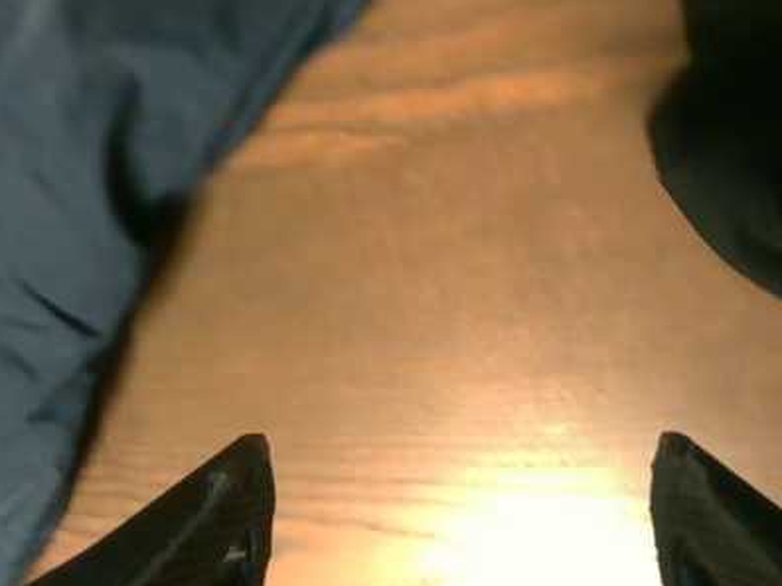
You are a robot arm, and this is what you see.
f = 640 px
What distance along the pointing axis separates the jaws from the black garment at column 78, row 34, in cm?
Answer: ~31.5 cm
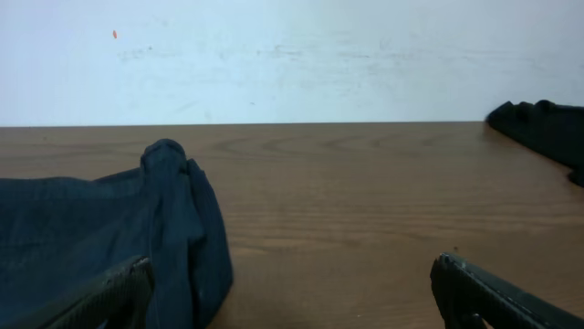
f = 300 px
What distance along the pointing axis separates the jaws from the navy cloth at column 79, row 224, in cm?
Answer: ~17.4 cm
